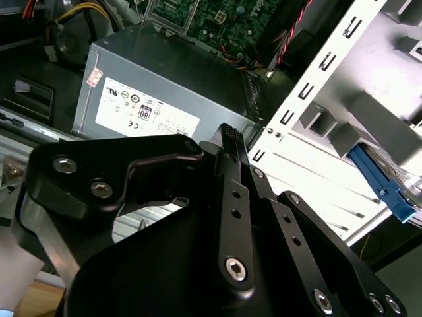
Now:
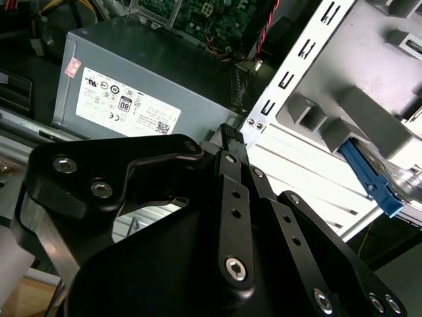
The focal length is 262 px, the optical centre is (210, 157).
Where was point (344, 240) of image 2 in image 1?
[350, 242]
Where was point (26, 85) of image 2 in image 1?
[48, 94]
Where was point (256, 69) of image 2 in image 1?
[268, 76]
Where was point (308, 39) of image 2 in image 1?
[329, 52]
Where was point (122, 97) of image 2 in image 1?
[142, 106]
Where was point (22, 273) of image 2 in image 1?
[32, 276]
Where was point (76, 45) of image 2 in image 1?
[99, 56]
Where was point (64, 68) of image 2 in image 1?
[86, 78]
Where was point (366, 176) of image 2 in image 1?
[377, 181]
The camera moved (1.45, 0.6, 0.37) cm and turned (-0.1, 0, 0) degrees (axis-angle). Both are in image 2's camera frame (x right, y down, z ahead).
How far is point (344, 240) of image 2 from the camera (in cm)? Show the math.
Match in image 1: (350, 242)
Lens distortion: small
Corrected for the turn = (350, 242) rotated by (0.1, 0, 0) degrees = (350, 241)
Shift in x = 350 - 344 = 6 px, too small to triangulate
Depth ≈ 50.4 cm
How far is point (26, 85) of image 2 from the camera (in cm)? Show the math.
Match in image 1: (48, 94)
Lens distortion: small
Corrected for the turn = (48, 94) rotated by (0.1, 0, 0) degrees = (48, 94)
Shift in x = 48 - 26 = 22 px
Pixels from centre = 48 - 210 = -162 px
Depth = (focal length · move right - pixels from centre · move ahead) / shift = (262 · 1.45 - (-162) · 0.37) / 22 = (379.9 - (-59.94)) / 22 = 439.84 / 22 = 20.0 cm
